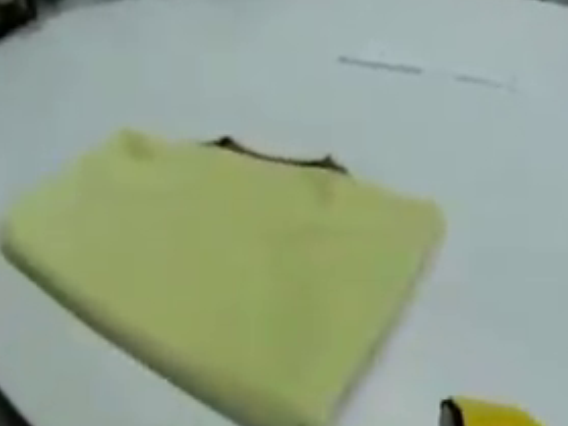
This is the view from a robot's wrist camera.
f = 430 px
Q: Is the spot at (82, 194) less than 20 centimeters out from the lens? Answer yes or no.
A: no
Q: Straight-line distance, the spot at (406, 102) to the spot at (169, 125)? Give it in cm.
A: approximately 28.5 centimeters
Q: I'm wondering how far the spot at (381, 198) is from the spot at (241, 251). Give it in cm.
A: approximately 11.8 centimeters
